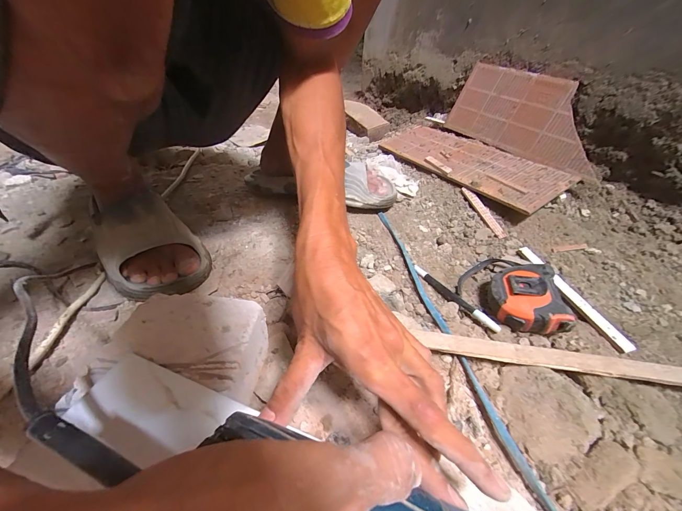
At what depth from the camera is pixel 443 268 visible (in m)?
0.466

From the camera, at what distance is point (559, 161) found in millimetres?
589

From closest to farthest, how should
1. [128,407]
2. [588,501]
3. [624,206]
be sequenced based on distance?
[128,407] → [588,501] → [624,206]

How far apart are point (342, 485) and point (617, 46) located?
0.787 metres

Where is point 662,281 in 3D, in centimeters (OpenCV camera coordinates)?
(46.1, 3.8, 41.7)

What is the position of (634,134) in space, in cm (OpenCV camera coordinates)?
(53.3, -22.0, 52.8)

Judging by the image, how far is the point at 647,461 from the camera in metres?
0.270

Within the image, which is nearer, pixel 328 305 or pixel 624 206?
pixel 328 305

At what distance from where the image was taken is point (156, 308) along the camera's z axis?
282mm

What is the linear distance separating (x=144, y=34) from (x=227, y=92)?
268mm

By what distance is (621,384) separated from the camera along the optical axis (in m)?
0.316

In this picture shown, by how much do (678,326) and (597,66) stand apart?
1.575ft

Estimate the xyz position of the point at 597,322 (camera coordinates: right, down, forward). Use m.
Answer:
(0.331, 0.087, 0.376)

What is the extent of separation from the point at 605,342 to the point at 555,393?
12.5cm

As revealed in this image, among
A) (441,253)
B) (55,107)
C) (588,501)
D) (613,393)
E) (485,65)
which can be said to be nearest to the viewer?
(55,107)

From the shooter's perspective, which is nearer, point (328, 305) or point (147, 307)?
point (328, 305)

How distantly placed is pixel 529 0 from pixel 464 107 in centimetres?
22.0

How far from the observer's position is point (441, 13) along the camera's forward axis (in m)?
0.774

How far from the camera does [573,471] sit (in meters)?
0.267

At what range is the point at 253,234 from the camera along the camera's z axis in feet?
1.672

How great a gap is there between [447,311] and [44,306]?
1.719 ft

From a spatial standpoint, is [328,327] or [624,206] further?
[624,206]

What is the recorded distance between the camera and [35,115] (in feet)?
0.589
